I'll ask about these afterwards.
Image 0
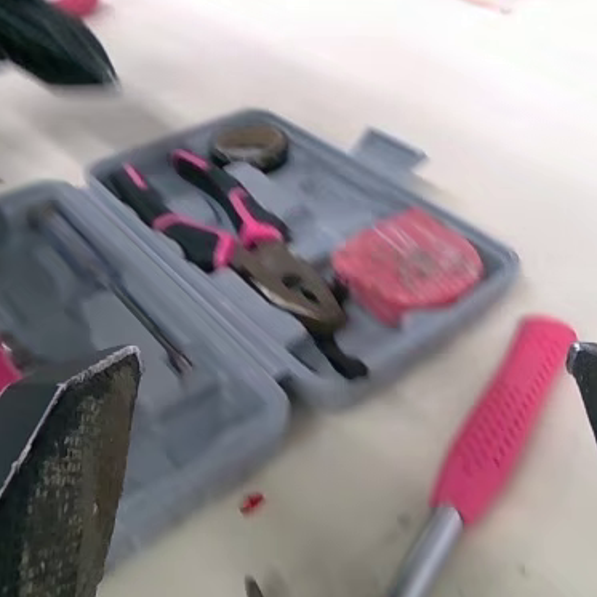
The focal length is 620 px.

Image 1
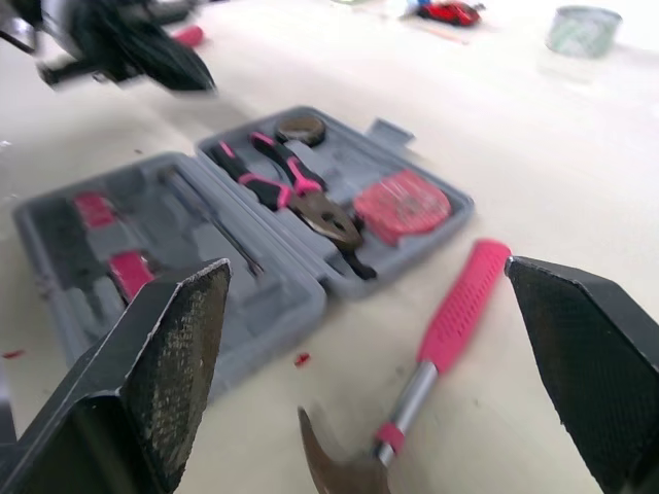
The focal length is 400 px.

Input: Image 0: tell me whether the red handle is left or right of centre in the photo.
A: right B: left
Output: A: right
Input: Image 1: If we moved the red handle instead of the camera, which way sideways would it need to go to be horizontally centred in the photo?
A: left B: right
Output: A: left
